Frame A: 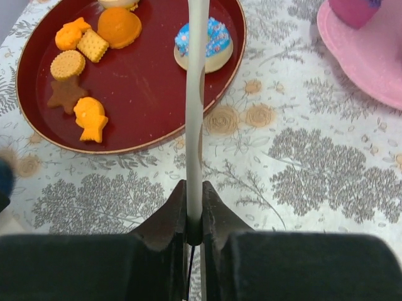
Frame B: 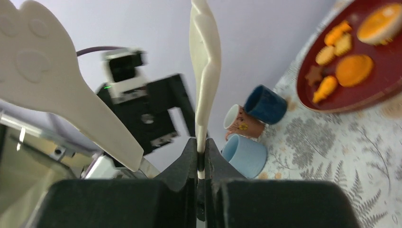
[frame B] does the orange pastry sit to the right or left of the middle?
right

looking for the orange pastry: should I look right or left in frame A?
left

